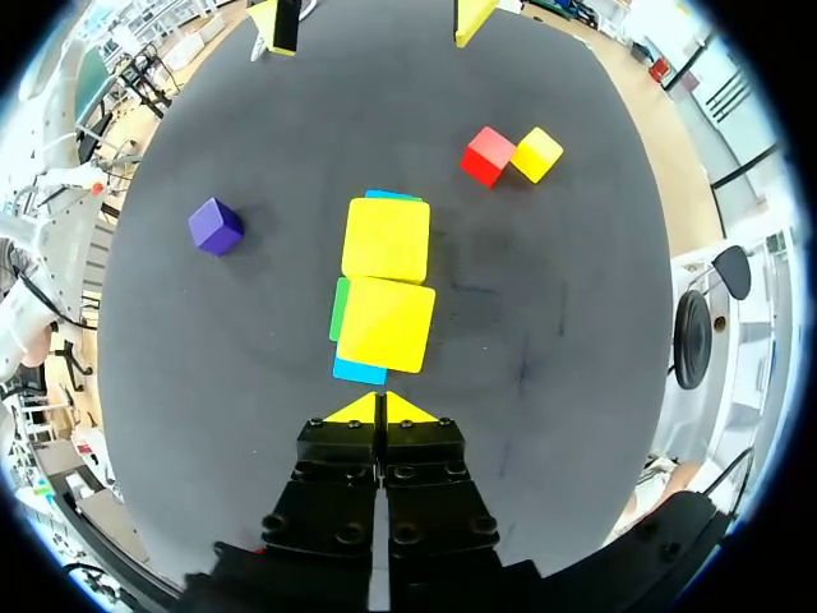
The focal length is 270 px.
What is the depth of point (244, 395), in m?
0.175
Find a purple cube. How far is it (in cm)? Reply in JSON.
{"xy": [217, 229], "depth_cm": 16.0}
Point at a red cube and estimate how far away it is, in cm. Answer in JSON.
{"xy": [489, 152], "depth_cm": 16.5}
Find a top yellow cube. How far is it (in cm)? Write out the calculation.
Position in the image: (387, 229)
Opposite edges: (346, 236), (427, 242)
Apparent size = sqrt((427 - 346)^2 + (242 - 236)^2) = 81 px
Actual size ≈ 2.9 cm
Depth = focal length * actual size / apparent size = 270 * 2.9 / 81 = 9.7 cm
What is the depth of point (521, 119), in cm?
19.9
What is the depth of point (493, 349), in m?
0.176
